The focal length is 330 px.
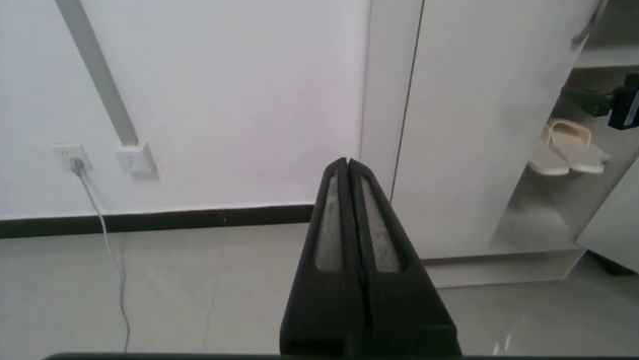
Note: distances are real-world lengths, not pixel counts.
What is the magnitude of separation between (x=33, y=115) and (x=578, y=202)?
122.6 centimetres

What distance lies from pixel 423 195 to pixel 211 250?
0.581m

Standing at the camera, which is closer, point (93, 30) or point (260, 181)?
point (93, 30)

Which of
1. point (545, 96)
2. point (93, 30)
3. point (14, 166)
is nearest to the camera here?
point (545, 96)

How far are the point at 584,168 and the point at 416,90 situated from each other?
15.82 inches

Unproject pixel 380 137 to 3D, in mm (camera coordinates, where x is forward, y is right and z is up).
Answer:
(518, 95, 67)

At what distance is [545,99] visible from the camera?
494 mm

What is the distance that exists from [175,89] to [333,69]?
1.112ft

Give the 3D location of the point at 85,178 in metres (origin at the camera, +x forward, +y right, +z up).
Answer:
(0.820, -0.590, 0.003)

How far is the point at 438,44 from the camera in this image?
424 millimetres

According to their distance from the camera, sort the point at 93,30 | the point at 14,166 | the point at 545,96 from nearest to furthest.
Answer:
the point at 545,96 < the point at 93,30 < the point at 14,166

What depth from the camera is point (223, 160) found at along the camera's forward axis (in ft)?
2.680

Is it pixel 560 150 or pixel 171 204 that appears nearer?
pixel 560 150

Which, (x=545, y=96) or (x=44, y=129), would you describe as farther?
(x=44, y=129)

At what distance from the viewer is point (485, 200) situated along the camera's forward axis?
0.620 meters

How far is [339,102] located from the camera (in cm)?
75.0

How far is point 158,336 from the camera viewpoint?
2.390 ft

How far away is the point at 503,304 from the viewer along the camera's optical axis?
800 mm

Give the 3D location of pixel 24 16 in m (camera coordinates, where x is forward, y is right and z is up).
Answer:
(0.611, -0.549, 0.305)

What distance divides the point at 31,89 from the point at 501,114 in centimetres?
90.6

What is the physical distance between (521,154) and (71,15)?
84.5 centimetres

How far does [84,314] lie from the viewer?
76.1 centimetres

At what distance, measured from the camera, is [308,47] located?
67.7 cm
